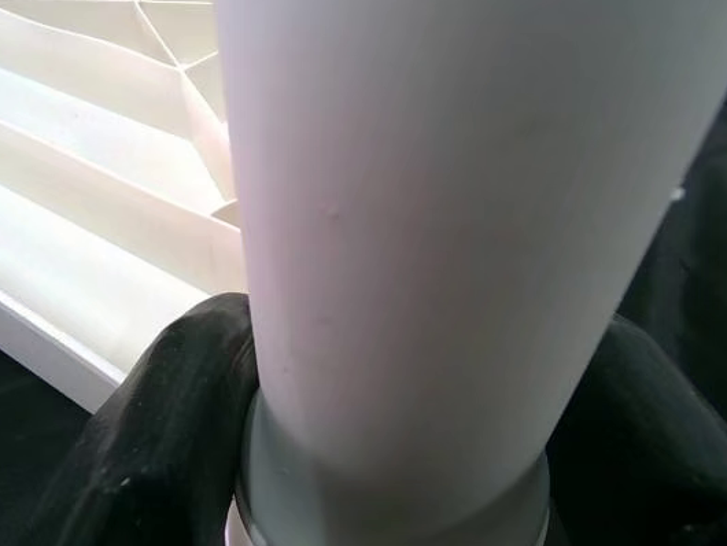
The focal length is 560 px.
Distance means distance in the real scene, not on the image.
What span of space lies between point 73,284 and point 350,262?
14.7cm

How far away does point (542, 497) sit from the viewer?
6.9 centimetres

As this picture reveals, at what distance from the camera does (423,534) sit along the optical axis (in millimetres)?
62

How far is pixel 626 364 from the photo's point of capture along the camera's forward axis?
6.5cm

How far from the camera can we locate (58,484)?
55mm

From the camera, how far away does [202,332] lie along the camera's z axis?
2.67 inches

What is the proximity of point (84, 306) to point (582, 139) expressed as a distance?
0.15 m

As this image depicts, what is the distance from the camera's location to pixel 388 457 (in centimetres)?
5.6

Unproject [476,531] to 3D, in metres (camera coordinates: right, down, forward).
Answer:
(0.013, 0.029, 0.064)

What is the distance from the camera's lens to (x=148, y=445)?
0.06 metres

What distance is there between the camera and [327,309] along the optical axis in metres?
0.05

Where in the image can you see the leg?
(449, 211)

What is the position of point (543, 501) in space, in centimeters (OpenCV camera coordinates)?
(2.2, 2.8, 6.9)

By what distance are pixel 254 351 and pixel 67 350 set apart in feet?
0.29

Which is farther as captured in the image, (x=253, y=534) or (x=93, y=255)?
(x=93, y=255)

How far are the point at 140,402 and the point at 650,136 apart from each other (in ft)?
0.18

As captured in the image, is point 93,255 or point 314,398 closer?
point 314,398

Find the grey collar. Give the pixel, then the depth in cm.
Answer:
(394, 515), 6.1 cm
